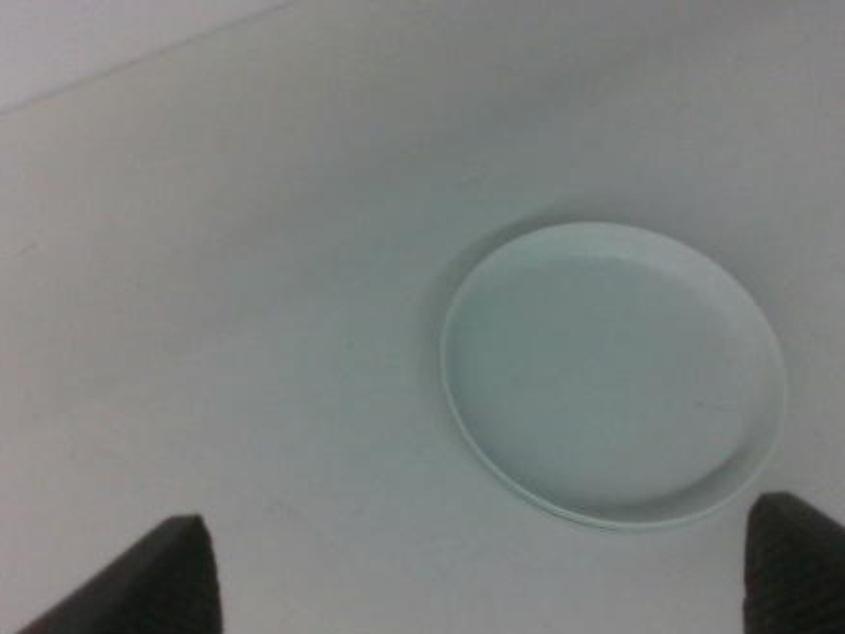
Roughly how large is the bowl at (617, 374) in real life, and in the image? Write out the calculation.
Physical size ≈ 19.1 cm
Edge pixels: (445, 320), (776, 430)
Size in pixels = √((776 − 445)² + (430 − 320)²) = 349 px
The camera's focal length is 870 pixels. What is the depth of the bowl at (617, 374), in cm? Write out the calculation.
Distance from the camera = focal length × physical size / size in pixels = 870 × 19.1 / 349 = 47.6 cm
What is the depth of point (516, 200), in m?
0.563
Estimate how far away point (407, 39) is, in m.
0.642
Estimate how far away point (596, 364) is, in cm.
49.6
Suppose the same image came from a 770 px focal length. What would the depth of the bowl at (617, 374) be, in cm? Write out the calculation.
Distance from the camera = focal length × physical size / size in pixels = 770 × 19.1 / 349 = 42.1 cm
